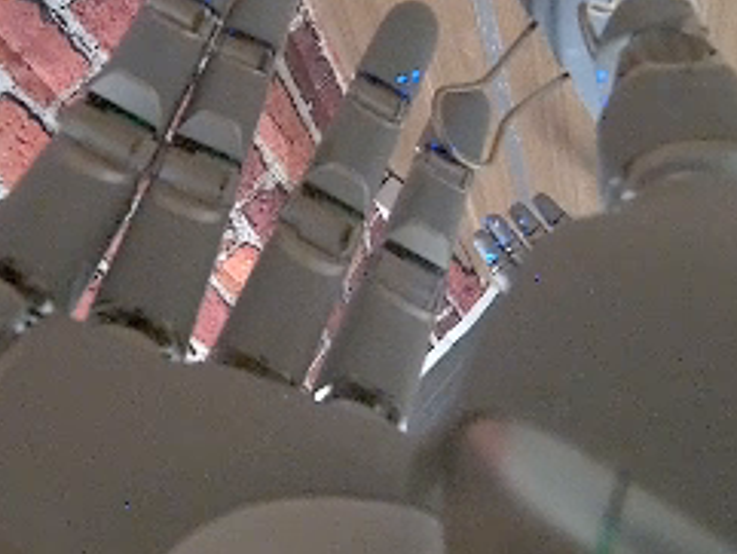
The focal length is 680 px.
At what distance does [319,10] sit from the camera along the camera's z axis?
2.317 feet

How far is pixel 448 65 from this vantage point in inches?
23.24

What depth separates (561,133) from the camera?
1.765 feet

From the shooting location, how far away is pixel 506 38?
491mm
